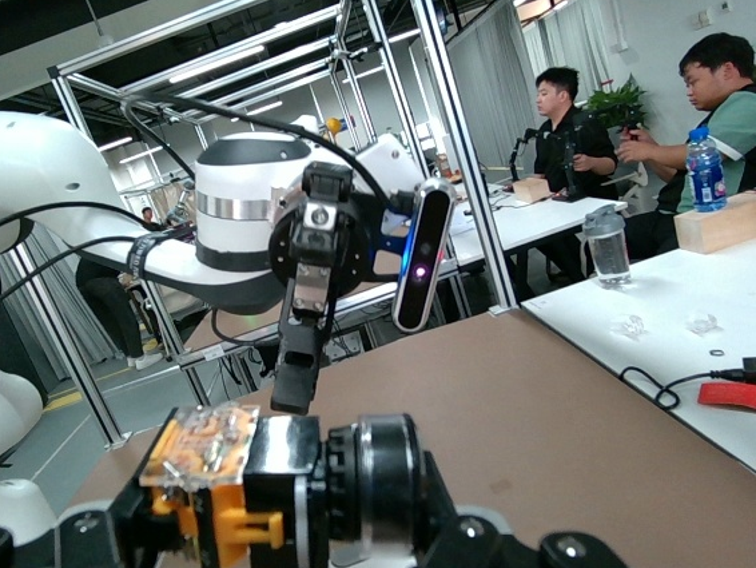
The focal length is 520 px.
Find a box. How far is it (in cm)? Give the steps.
Location: (712, 231)
Edge pixels: (714, 212), (726, 246)
Size in pixels = √((726 − 714)² + (246 − 212)²) = 36 px
Real size ≈ 9.2 cm
Distance from the camera = focal length × real size / size in pixels = 520 × 9.2 / 36 = 132.9 cm
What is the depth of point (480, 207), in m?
1.340
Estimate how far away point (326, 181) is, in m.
0.309
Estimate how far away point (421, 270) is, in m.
0.333
